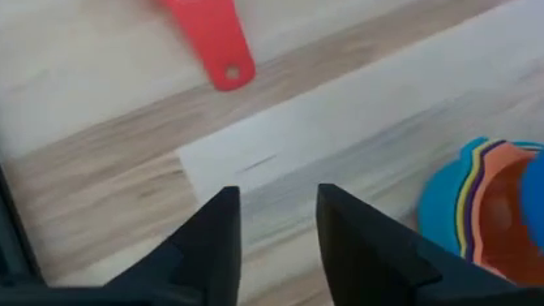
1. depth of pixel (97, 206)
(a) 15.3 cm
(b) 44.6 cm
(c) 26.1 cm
(c)
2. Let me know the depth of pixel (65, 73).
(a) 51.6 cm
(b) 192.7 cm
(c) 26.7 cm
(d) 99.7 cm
(c)
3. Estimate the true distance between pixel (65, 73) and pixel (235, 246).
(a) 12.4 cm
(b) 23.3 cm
(b)
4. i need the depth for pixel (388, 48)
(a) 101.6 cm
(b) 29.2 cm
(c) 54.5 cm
(b)
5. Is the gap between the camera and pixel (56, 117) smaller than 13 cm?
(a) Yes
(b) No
(b)
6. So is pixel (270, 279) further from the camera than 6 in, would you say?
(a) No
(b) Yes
(b)
